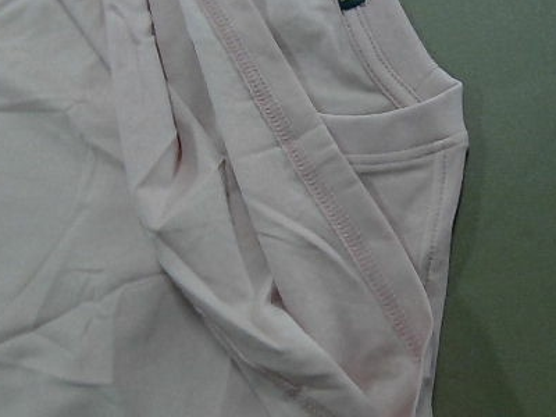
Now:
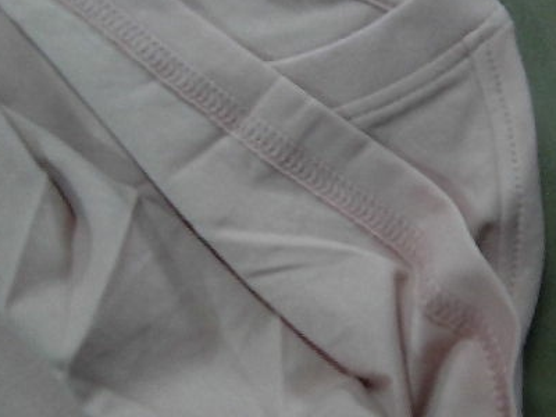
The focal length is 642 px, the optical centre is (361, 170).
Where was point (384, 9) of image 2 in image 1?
[396, 106]
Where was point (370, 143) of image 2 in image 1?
[358, 183]
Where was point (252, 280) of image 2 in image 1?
[258, 235]
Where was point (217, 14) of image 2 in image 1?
[301, 74]
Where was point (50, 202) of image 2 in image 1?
[174, 145]
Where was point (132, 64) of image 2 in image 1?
[244, 86]
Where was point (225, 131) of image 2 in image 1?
[280, 144]
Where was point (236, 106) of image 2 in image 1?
[291, 132]
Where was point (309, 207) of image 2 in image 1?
[307, 207]
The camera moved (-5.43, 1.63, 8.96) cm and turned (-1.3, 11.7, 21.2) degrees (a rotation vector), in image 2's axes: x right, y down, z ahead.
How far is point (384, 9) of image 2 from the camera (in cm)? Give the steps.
Same point in image 1: (396, 106)
Lens distortion: small
Corrected for the turn = (396, 106) rotated by (1.3, -11.7, -21.2) degrees = (238, 106)
Parallax in x = 238 - 384 = -146 px
Pixels from centre = 238 - 361 = -123 px
Depth = (focal length · move right - pixels from centre · move ahead) / parallax = (642 · (-5.43) - (-123) · 8.96) / (-146) = (-3486.06 - (-1102.08)) / (-146) = -2383.98 / (-146) = 16.3 cm
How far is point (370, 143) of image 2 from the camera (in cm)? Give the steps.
Same point in image 1: (358, 183)
Lens distortion: small
Corrected for the turn = (358, 183) rotated by (1.3, -11.7, -21.2) degrees = (230, 193)
Parallax in x = 230 - 370 = -140 px
Pixels from centre = 230 - 361 = -131 px
Depth = (focal length · move right - pixels from centre · move ahead) / parallax = (642 · (-5.43) - (-131) · 8.96) / (-140) = (-3486.06 - (-1173.76)) / (-140) = -2312.3 / (-140) = 16.5 cm
